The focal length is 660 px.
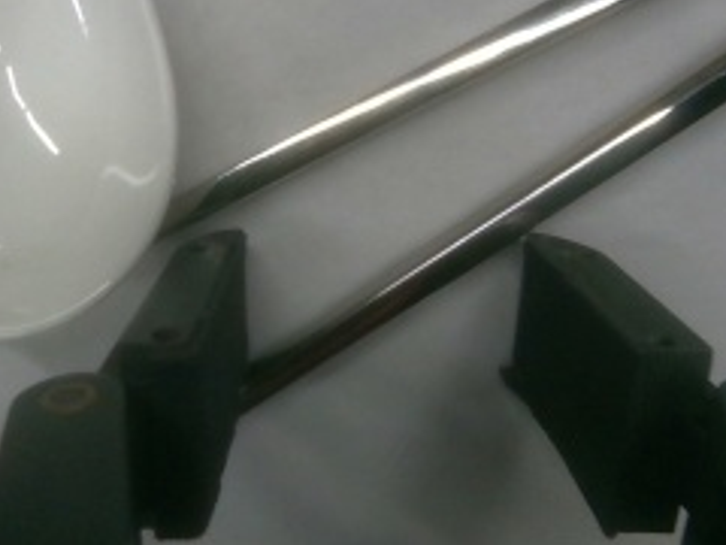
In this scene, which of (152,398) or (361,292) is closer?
(152,398)

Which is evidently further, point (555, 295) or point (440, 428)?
point (440, 428)

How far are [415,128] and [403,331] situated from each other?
0.03 metres

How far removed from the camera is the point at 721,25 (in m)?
0.11

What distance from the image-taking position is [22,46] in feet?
0.34

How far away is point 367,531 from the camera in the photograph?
0.12m

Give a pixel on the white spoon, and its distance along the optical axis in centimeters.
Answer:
[25,128], 10.4 centimeters

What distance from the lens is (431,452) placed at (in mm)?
114

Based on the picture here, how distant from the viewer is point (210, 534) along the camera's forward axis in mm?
114

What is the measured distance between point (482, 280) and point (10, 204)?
79 mm

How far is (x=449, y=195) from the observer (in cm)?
10.9

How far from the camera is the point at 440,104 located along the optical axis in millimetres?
107

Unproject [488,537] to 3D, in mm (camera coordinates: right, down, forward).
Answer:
(21, 45, 117)

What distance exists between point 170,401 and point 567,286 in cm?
4.8

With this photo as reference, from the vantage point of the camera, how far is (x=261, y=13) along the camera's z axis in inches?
4.08

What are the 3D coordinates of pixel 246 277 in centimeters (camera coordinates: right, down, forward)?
(-1.9, 0.1, 10.8)
